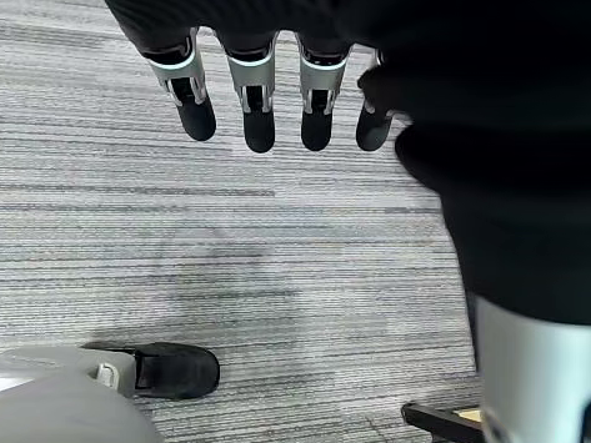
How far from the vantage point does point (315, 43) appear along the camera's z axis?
13.8cm

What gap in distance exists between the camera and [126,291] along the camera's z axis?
0.545 m

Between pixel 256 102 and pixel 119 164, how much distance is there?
488mm

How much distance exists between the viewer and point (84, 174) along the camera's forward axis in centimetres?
57.3

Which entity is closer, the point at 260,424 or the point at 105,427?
the point at 105,427

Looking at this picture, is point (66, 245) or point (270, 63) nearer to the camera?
point (270, 63)

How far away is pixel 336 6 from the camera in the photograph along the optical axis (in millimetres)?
65

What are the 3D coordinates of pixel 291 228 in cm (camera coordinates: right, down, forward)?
(-0.7, 1.2, 63.3)

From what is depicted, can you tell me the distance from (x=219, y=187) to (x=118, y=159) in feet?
0.519

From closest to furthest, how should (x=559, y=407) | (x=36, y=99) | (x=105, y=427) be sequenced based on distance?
(x=559, y=407) < (x=105, y=427) < (x=36, y=99)

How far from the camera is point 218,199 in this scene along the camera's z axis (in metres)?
0.615

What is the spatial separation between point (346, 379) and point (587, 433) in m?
0.556

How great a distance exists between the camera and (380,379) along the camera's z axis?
60.1 centimetres

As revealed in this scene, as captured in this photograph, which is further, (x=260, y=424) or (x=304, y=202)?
(x=304, y=202)

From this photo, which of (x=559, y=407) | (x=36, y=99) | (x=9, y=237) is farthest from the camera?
(x=36, y=99)

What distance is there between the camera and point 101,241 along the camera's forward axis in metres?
0.554

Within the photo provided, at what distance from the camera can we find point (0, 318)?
1.635 ft

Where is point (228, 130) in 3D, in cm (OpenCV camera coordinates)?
(-11.4, -15.4, 65.3)

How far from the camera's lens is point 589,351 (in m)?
0.064

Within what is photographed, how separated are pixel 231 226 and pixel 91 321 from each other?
0.233 meters

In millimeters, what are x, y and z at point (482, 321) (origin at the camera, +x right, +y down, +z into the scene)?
(35, 19, 75)

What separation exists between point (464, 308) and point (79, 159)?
0.660m

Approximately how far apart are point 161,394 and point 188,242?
209 mm
